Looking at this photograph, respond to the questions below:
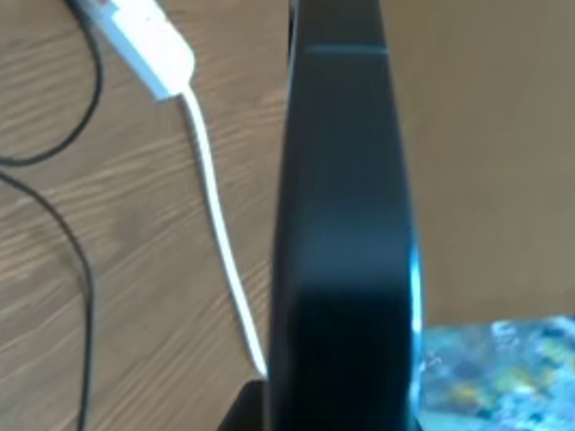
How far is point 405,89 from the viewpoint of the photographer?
3.320 ft

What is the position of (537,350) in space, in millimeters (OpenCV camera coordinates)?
(382, 205, 1084)

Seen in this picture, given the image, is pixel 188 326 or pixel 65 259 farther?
pixel 188 326

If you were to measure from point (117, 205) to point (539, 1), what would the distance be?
618 mm

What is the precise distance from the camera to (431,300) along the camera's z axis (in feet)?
3.65

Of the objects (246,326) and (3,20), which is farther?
(246,326)

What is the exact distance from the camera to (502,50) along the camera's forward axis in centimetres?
93.5

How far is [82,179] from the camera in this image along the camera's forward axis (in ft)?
1.92

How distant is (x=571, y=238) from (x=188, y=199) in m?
0.58

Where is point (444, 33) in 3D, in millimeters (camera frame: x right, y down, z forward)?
(219, -255, 962)

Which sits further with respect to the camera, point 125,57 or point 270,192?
point 270,192

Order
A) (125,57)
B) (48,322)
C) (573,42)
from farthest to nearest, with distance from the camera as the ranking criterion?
1. (573,42)
2. (125,57)
3. (48,322)

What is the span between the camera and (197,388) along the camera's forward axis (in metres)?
0.66

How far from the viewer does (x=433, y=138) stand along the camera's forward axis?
3.343 ft

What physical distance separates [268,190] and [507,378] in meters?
0.56

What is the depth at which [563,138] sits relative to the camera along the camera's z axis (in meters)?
0.94

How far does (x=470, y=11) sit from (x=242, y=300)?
0.51m

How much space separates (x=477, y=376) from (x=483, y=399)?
4.3cm

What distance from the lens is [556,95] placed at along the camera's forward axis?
3.039ft

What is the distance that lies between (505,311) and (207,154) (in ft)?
1.87

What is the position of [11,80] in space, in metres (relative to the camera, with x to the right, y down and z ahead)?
(-0.216, -0.106, 0.542)

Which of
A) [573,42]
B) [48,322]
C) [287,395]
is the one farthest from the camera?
[573,42]

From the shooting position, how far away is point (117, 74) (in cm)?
64.0
